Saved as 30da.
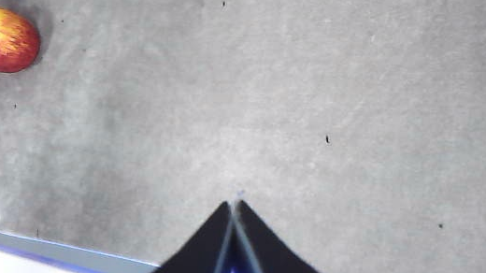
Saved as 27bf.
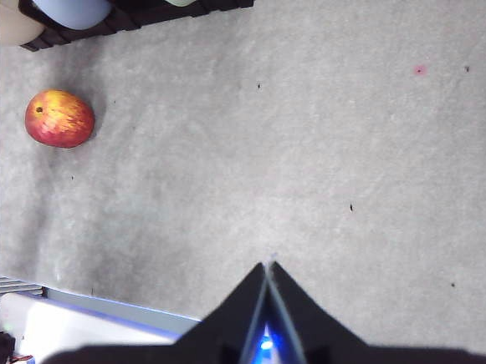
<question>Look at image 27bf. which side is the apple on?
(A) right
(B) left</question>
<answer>B</answer>
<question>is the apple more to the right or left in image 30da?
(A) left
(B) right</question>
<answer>A</answer>
